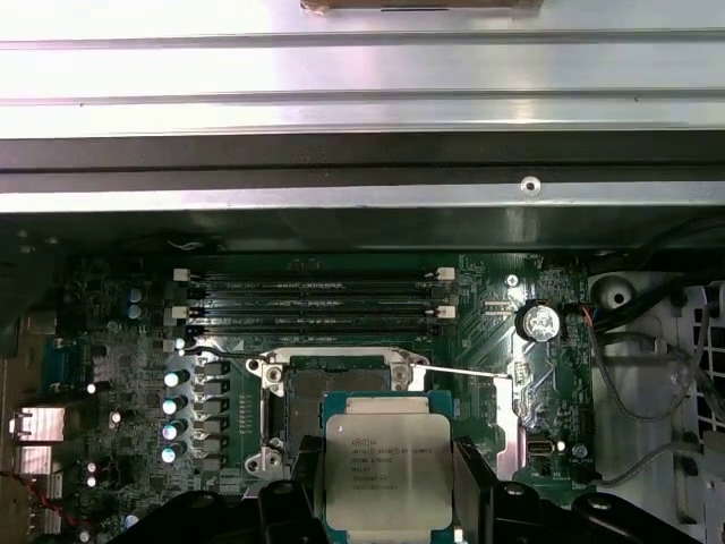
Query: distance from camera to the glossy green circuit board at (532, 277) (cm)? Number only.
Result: 25.5
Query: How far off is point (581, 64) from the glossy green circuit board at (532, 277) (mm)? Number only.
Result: 149
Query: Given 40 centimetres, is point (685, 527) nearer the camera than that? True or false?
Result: True.
